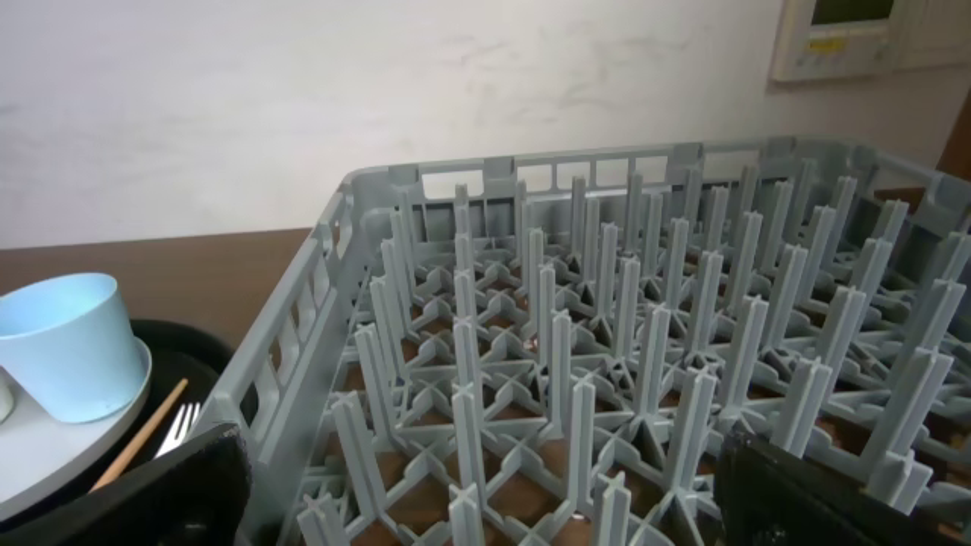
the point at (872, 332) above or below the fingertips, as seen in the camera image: above
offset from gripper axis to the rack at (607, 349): right by 91 mm, down by 132 mm
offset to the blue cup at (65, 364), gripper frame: left by 265 mm, down by 112 mm, forward by 184 mm
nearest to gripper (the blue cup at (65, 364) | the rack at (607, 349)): rack
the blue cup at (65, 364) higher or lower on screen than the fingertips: higher
